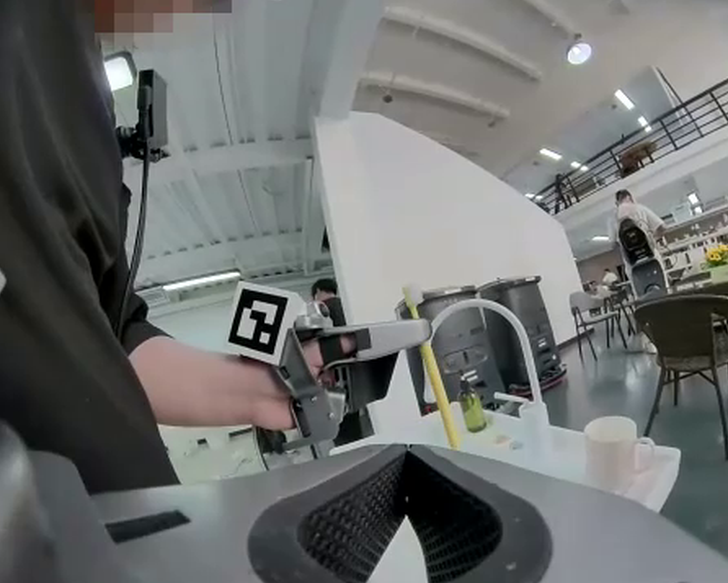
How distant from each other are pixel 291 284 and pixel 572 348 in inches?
178.84

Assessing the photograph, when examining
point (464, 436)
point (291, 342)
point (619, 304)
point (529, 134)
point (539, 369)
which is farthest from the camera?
point (529, 134)

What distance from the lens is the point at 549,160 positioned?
16.170 feet

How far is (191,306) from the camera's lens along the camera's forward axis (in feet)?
12.85

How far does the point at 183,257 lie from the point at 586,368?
505.3 cm

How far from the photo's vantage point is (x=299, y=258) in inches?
168.77

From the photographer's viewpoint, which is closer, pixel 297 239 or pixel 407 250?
pixel 407 250

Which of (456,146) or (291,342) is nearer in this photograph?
(291,342)

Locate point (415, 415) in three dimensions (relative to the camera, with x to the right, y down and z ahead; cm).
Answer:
(26.9, 68.0, 122.2)

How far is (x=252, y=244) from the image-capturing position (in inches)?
136.50

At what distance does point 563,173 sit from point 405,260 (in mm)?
5667

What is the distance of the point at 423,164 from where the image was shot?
2.82 metres

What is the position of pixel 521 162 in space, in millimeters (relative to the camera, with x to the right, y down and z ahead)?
(3661, -3288, 5006)

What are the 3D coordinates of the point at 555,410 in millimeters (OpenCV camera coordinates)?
(1318, 809, 1263)

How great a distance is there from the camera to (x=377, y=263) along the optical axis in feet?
4.61

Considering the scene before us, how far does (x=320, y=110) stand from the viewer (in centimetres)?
153.0

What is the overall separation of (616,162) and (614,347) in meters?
4.34

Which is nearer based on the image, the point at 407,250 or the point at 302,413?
the point at 302,413

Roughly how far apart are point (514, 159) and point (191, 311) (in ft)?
24.54

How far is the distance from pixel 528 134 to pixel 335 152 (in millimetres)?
5856

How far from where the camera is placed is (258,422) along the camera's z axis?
0.22m

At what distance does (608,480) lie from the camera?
0.19m

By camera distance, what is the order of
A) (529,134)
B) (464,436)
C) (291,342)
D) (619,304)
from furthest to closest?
1. (529,134)
2. (619,304)
3. (464,436)
4. (291,342)
